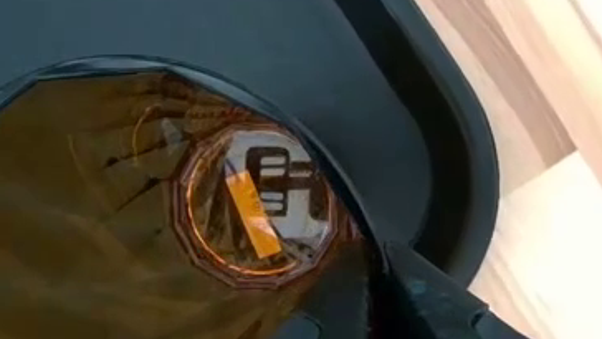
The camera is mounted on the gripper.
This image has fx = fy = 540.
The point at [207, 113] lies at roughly 144 mm from the camera.
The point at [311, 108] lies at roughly 215 mm from the camera.
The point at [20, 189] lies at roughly 137 mm from the camera.
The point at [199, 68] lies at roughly 219 mm from the camera.
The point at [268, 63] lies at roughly 215 mm from the camera.
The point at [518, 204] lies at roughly 210 mm from the camera.
